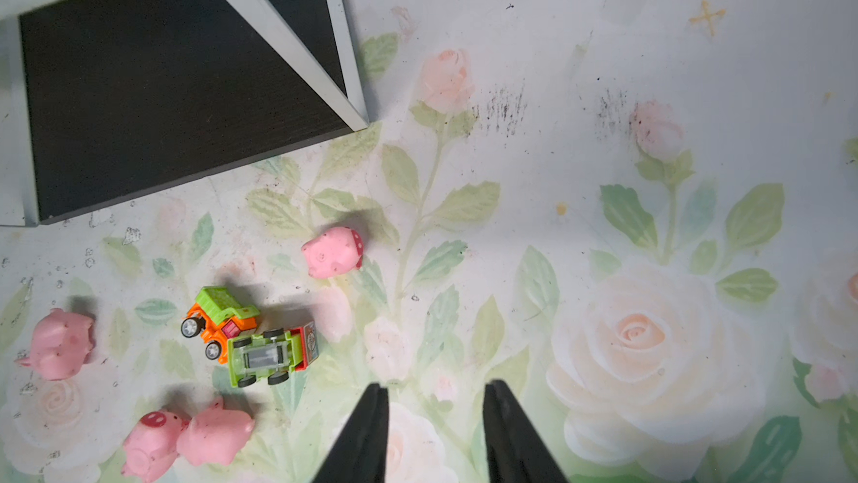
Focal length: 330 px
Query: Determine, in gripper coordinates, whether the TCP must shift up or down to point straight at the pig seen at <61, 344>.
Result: Down.
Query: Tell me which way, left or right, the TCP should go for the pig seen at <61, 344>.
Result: Left.
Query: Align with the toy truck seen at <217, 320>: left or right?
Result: Left.
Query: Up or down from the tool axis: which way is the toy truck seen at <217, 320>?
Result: Down.
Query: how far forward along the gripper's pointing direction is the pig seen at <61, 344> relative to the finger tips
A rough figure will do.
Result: 0.11m.
